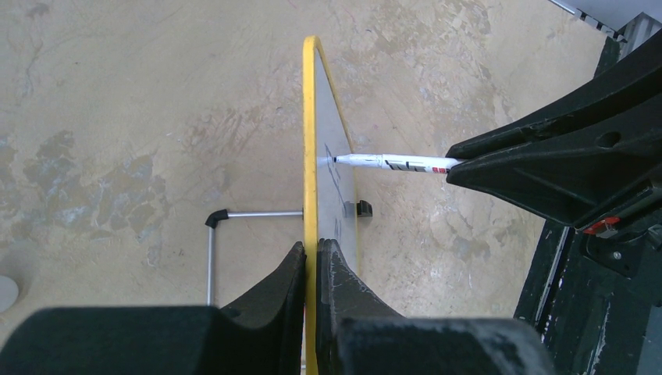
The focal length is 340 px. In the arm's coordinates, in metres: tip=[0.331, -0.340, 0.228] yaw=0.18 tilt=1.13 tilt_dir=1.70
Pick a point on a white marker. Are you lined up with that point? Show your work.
White marker: at (387, 162)
Where the gripper would land if it went straight down: (304, 269)
Gap right in the image ≈ 0.045 m
Gap up in the image ≈ 0.058 m
Image right, in the arm's axes = (cos(yaw), sin(yaw)) = (cos(0.18), sin(0.18)) = (0.984, 0.179)
Image up, in the arm's axes = (-sin(yaw), cos(yaw)) = (-0.179, 0.984)
Move = gap right * image right + gap up * image up = 0.045 * (0.984, 0.179) + 0.058 * (-0.179, 0.984) = (0.034, 0.065) m
Target = tip + move = (0.331, -0.340) + (0.034, 0.065) = (0.365, -0.275) m
Length of the move = sqrt(0.034^2 + 0.065^2) = 0.073 m
Lined up (within 0.02 m)? 0.073 >= 0.02, so no
